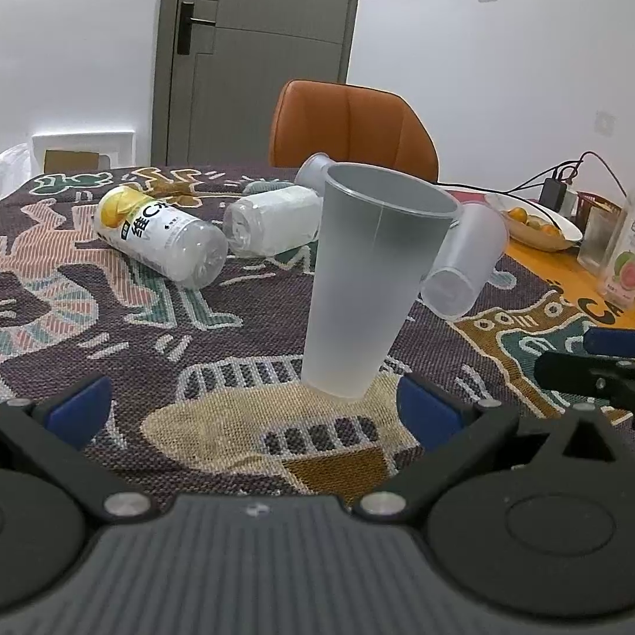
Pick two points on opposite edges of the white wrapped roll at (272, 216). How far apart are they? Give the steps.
True size ≈ 6.5 cm
Edge pixels: (266, 191), (281, 253)
Size in pixels = √((281 - 266)² + (253 - 191)²) = 64 px
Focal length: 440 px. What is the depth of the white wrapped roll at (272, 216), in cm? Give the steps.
Depth = focal length · true size / size in pixels = 440 · 6.5 / 64 = 44.7 cm
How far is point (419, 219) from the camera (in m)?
0.209
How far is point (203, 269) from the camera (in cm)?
38.6
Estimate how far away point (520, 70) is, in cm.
95.8
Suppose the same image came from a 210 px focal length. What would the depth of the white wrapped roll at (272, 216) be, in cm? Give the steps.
Depth = focal length · true size / size in pixels = 210 · 6.5 / 64 = 21.3 cm
